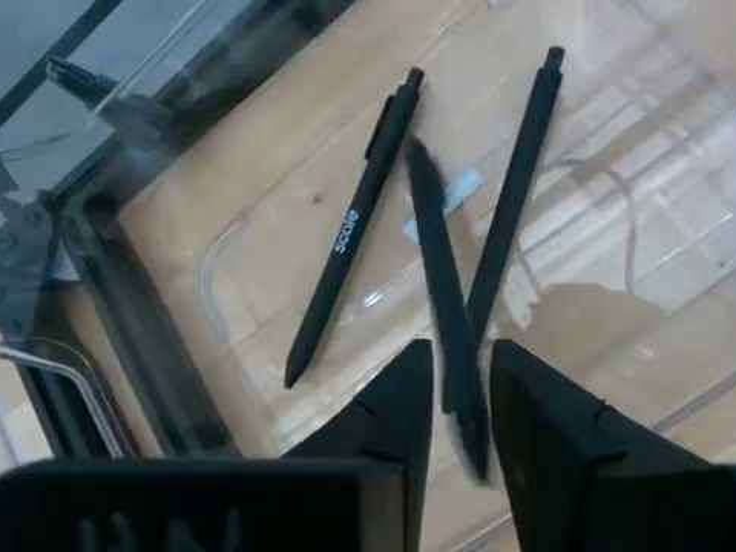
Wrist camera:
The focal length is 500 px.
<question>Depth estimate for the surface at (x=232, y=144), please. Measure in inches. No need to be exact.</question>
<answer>10 in.</answer>
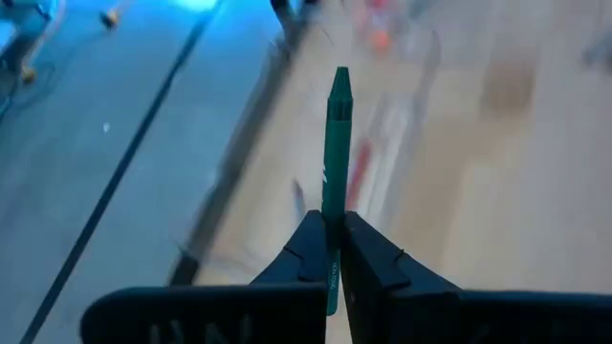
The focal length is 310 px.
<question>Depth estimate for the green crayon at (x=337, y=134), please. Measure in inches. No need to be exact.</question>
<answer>3 in.</answer>
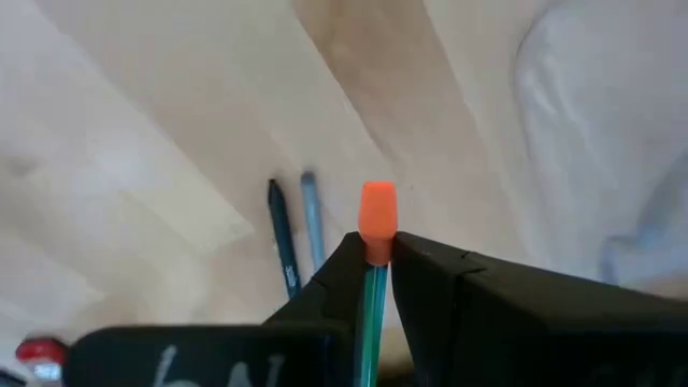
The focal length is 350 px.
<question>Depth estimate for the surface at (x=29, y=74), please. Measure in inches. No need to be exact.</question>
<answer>7 in.</answer>
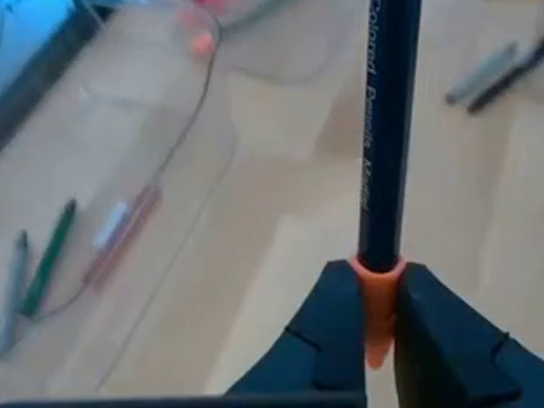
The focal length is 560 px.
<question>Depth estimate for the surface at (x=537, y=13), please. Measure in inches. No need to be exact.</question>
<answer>19 in.</answer>
